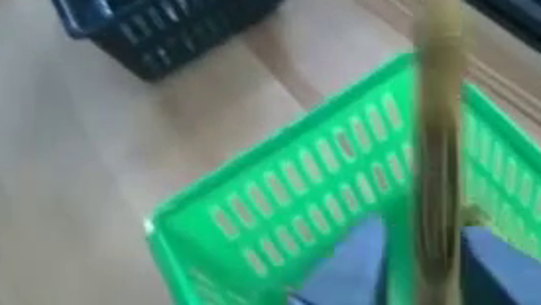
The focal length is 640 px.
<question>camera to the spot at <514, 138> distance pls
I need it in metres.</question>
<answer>approx. 0.185 metres</answer>
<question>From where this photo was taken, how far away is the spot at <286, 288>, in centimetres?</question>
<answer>approx. 24.7 centimetres</answer>
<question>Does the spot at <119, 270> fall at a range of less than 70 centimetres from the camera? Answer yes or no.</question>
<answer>yes</answer>
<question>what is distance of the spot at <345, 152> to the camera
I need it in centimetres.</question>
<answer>approx. 22.7 centimetres</answer>
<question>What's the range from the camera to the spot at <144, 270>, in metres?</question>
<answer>approx. 0.276 metres</answer>
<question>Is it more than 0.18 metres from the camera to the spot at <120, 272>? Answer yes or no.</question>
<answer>yes</answer>
